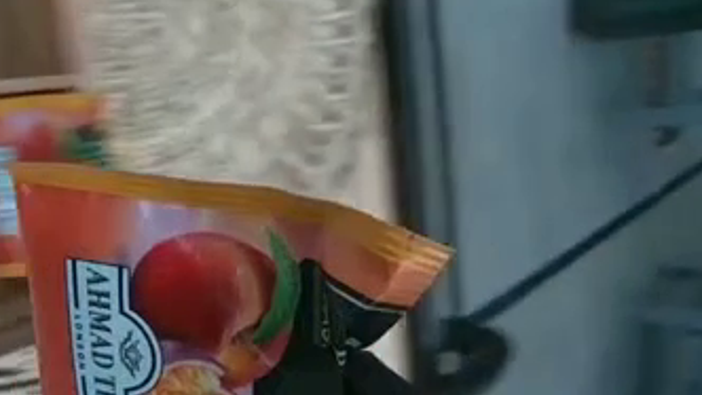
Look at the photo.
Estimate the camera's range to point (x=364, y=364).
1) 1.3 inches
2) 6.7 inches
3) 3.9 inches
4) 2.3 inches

3)

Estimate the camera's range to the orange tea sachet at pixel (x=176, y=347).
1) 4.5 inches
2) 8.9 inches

1)

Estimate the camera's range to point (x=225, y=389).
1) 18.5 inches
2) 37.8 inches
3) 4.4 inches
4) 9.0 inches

3)

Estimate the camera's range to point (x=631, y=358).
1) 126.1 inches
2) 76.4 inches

1)

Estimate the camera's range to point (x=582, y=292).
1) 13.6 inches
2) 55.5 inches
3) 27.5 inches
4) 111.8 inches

4)

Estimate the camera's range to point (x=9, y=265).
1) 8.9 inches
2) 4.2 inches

1)

